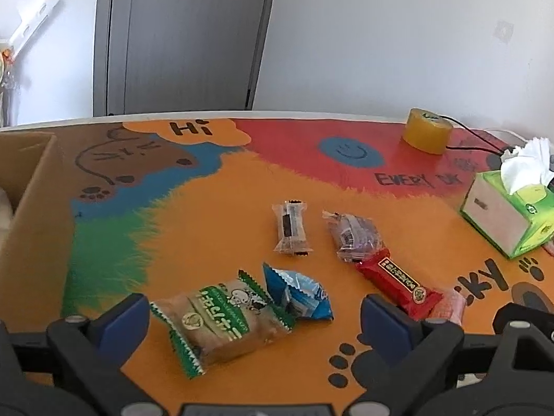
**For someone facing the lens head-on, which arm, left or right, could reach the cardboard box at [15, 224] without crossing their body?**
Right.

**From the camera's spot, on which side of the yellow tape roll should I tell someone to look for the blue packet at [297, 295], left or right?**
Left.

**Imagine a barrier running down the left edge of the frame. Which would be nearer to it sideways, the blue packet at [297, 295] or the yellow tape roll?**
The blue packet.

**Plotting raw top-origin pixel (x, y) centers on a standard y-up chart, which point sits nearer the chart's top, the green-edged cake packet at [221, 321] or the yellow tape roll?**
The green-edged cake packet.

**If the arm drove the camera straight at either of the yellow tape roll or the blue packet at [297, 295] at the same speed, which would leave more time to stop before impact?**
The yellow tape roll.

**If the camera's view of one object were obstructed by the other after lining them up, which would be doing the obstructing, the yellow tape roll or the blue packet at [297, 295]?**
The blue packet.

